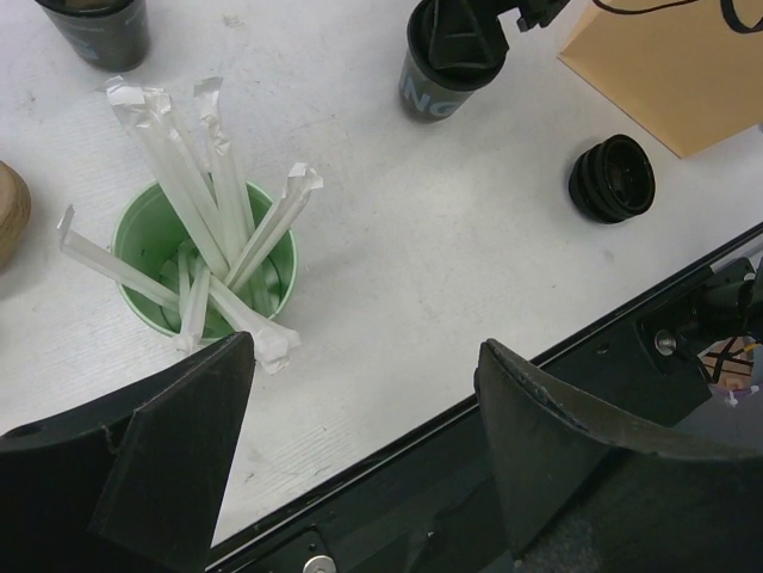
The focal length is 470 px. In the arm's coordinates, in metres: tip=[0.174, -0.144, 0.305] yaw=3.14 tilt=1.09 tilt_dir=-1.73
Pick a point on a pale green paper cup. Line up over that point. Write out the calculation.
Pale green paper cup: pixel (149, 233)
Where the gripper would land: (286, 366)
Gap right in the picture ≈ -0.105 m
Gap up in the picture ≈ 0.087 m
Picture right, in the arm's axes = (cos(yaw), sin(yaw)) = (cos(3.14), sin(3.14)) = (-1.000, 0.002)
Picture up, in the arm's axes = (-sin(yaw), cos(yaw)) = (-0.002, -1.000)
Move = gap right × picture right + gap up × picture up = -0.105 × (-1.000, 0.002) + 0.087 × (-0.002, -1.000) = (0.105, -0.087) m
New position = tip + move = (0.174, -0.144) + (0.105, -0.087) = (0.279, -0.231) m
Length of the move = √(0.105² + (-0.087)²) = 0.136 m
Lined up before the move (within 0.02 m)? 0.136 ≥ 0.02, so no
